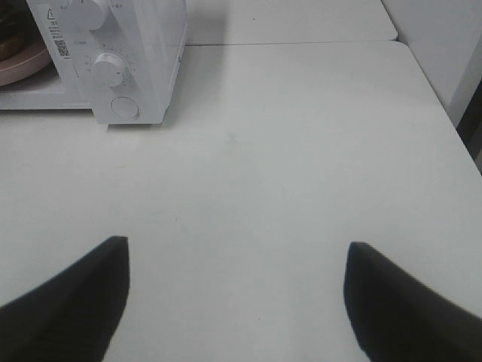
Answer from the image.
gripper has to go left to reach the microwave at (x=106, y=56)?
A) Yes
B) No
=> A) Yes
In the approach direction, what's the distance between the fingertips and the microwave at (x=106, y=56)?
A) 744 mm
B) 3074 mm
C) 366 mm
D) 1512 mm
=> C) 366 mm
